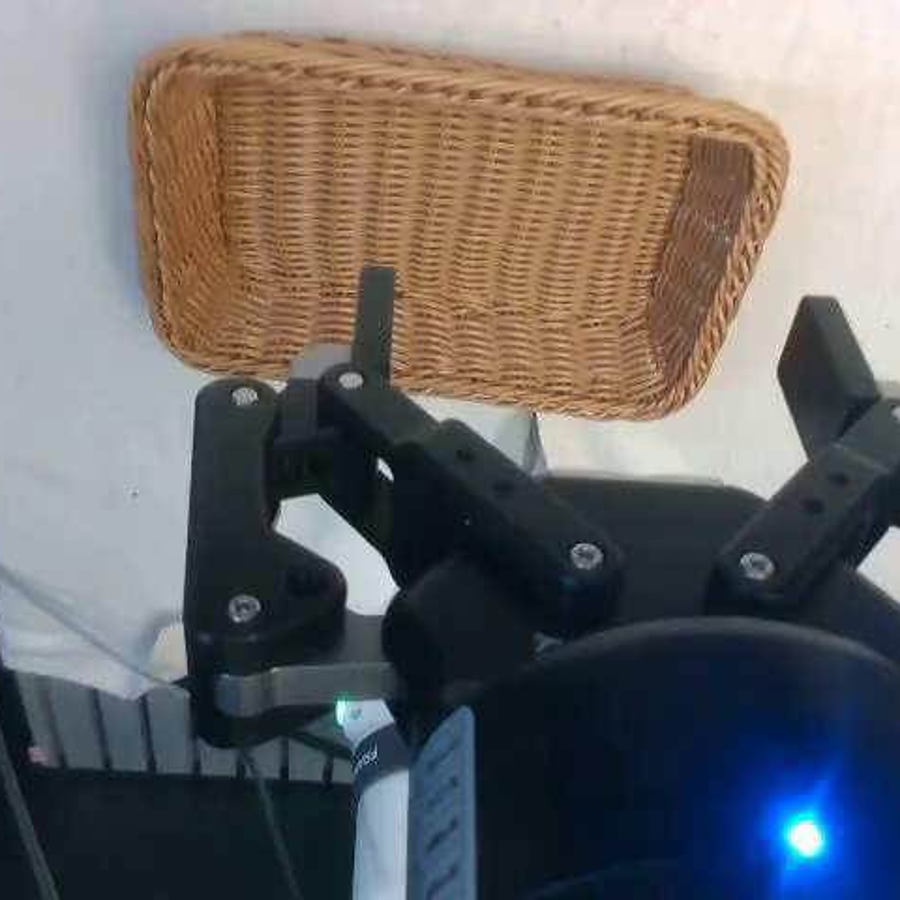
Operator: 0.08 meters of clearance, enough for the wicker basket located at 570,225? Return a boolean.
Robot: false
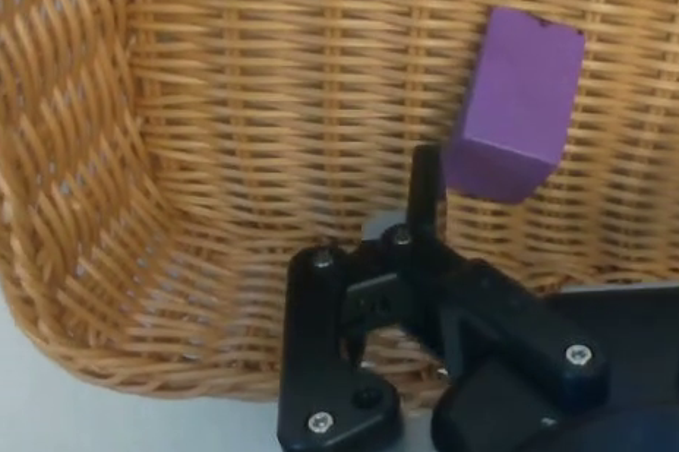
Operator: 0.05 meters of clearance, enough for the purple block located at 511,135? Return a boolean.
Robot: true
